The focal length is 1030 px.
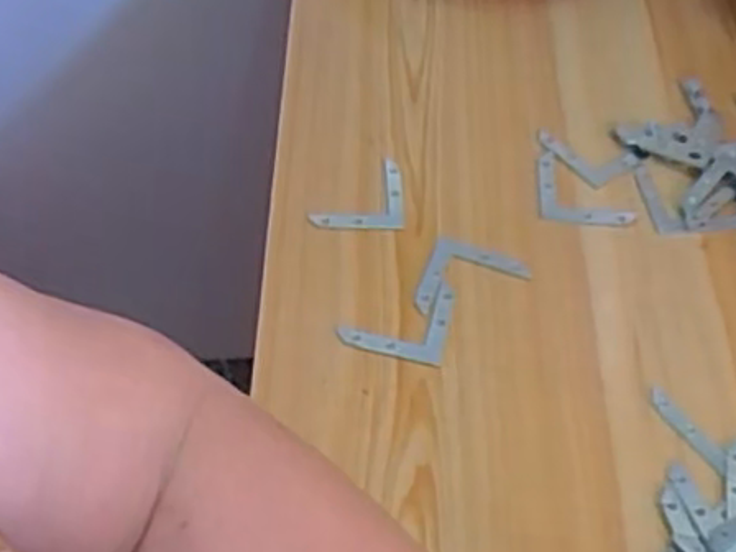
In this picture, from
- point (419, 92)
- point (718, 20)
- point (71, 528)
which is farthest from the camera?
point (718, 20)

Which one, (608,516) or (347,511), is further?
(608,516)

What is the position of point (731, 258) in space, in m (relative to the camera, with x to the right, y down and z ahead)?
(0.160, -0.007, 0.461)

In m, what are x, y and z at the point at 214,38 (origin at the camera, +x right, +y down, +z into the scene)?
(-0.078, -0.120, 0.518)

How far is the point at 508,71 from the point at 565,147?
6.7 centimetres

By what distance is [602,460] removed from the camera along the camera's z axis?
1.267 feet

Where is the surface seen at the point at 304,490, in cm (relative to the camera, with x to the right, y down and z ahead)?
(-1.9, 6.3, 29.8)

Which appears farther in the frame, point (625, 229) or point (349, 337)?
point (625, 229)

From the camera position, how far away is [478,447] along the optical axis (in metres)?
0.390

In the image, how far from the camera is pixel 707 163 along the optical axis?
49.5 centimetres

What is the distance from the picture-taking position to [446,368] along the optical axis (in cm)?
40.9

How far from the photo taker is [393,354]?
1.349 feet

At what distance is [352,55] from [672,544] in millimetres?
297

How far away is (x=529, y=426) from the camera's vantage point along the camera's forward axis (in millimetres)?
398

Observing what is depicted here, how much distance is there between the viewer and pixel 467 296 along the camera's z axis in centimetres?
43.7

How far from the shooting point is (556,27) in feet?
1.863

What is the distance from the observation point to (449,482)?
0.379 metres

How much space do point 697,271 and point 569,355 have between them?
7.9 cm

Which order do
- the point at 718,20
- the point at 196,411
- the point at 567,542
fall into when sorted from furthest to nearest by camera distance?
the point at 718,20
the point at 567,542
the point at 196,411

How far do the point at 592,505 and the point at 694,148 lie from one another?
20.5cm

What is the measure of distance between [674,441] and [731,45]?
10.59 inches

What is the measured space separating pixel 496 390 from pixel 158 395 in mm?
156
